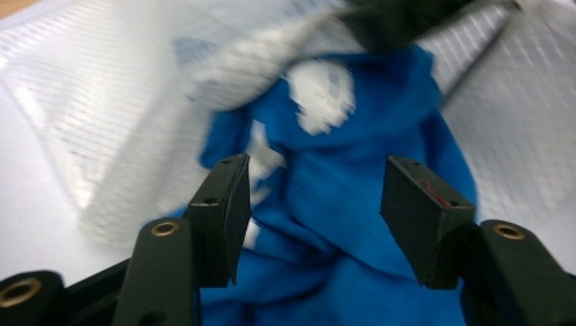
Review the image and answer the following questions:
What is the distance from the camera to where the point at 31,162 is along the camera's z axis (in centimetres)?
19.5

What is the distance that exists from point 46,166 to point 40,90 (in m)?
0.068

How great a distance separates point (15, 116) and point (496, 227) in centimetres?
28.8

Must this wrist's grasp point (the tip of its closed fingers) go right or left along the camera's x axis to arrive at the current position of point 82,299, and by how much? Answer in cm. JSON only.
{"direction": "left", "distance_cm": 4.8}

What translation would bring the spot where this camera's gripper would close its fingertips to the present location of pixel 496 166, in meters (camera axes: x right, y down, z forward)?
(0.121, -0.006, 0.069)

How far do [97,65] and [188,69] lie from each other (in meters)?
0.073

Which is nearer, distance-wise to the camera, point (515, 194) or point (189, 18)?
point (515, 194)

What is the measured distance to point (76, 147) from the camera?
0.197 meters

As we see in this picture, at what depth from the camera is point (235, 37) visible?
249mm

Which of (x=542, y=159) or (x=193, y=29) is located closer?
(x=542, y=159)

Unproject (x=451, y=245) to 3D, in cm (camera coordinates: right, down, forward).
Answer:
(3.6, 1.8, 6.5)

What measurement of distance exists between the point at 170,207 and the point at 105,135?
0.241 feet

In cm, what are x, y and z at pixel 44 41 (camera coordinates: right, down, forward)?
(-20.3, -10.1, 24.3)

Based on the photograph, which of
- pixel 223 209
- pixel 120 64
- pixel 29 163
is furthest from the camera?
pixel 120 64

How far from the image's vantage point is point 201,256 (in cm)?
6.5

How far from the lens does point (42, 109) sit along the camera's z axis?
0.695 feet

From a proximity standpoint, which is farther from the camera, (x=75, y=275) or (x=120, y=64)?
(x=120, y=64)

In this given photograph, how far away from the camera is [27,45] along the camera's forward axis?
24.0 cm

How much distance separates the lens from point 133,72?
230mm

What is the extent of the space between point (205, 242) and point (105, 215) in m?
0.147

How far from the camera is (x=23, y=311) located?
1.84 inches

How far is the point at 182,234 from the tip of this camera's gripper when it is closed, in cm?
6.3

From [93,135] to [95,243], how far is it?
7.7 centimetres

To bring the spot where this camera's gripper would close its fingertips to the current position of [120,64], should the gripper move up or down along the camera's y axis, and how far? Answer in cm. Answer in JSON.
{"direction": "up", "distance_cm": 8.6}

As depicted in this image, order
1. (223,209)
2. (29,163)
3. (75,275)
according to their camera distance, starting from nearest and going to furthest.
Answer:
1. (223,209)
2. (75,275)
3. (29,163)

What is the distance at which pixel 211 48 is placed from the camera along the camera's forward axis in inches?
9.56

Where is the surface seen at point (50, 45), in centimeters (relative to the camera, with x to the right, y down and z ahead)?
(-19.6, -9.7, 24.2)
